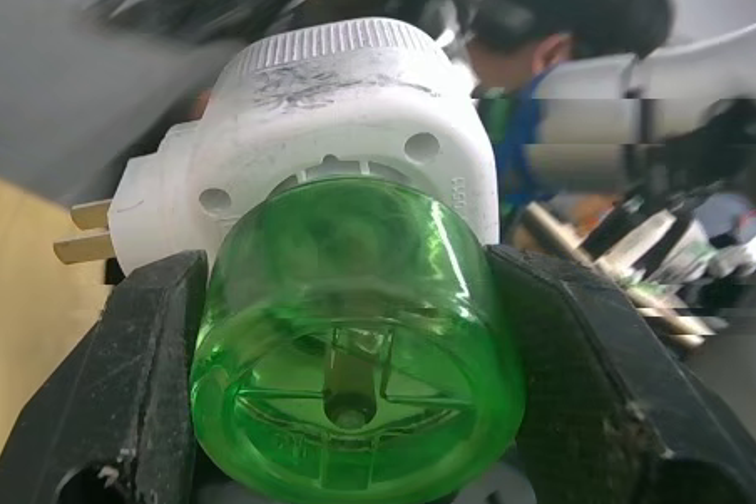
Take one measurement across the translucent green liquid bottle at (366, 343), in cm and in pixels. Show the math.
True size ≈ 3.8 cm
Opposite edges: (196, 352), (507, 337)
Size in the image = √((507 - 196)² + (352 - 337)²) = 311 px
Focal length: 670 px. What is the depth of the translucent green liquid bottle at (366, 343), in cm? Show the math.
Depth = focal length · true size / size in the image = 670 · 3.8 / 311 = 8.2 cm
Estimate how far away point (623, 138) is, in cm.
29.3
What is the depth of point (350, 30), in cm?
12.7
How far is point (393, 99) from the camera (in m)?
0.103
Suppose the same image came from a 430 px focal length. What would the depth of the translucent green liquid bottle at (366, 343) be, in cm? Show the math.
Depth = focal length · true size / size in the image = 430 · 3.8 / 311 = 5.3 cm
